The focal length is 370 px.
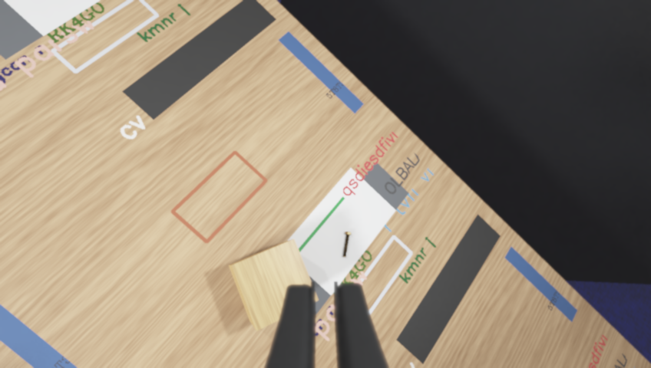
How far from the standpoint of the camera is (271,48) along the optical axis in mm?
428

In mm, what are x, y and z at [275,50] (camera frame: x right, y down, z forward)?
(-58, -158, 430)

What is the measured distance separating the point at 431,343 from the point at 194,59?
1.344 feet

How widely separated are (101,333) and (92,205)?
0.378 feet

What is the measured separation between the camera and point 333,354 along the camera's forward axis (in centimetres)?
37.7

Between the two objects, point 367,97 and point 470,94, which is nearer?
point 367,97

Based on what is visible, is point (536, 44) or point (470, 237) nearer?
point (470, 237)

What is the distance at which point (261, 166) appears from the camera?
0.395m

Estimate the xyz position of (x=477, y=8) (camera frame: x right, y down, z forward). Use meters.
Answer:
(0.273, -0.314, 0.654)

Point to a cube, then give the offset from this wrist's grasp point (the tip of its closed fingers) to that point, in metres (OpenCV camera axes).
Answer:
(269,280), offset (-0.049, 0.053, 0.217)

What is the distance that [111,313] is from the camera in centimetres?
32.7

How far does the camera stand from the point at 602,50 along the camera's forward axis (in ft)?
1.883

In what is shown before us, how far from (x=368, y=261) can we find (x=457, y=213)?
0.135 m

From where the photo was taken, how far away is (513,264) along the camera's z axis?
0.465 metres

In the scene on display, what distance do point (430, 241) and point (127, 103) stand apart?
1.198ft

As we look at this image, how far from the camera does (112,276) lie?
1.095 feet

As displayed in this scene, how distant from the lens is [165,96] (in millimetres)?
381

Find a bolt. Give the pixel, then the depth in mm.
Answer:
(346, 242), 401 mm

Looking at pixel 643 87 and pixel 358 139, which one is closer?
pixel 358 139
